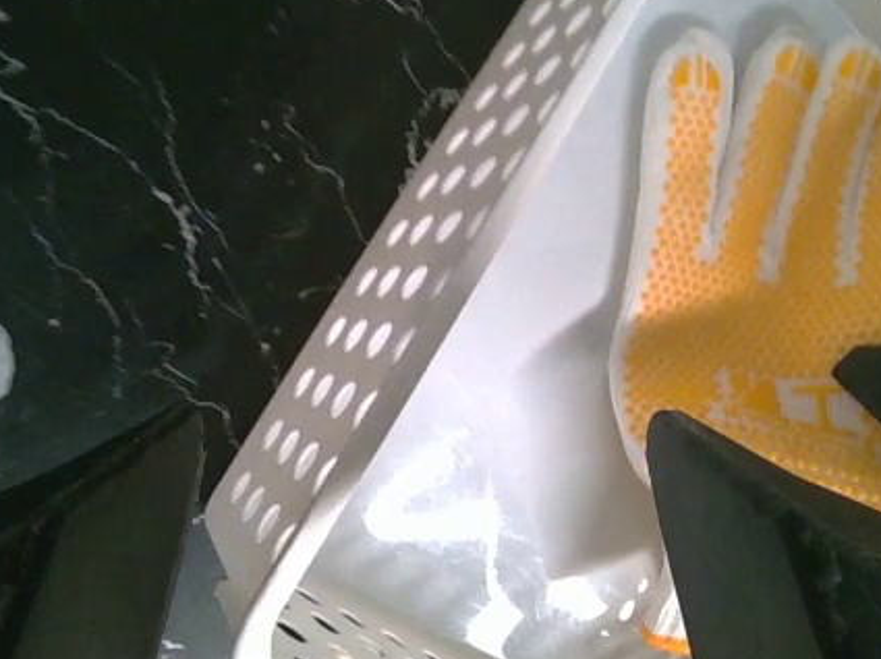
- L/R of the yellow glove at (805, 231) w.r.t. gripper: Right
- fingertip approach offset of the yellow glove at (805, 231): 0.11 metres
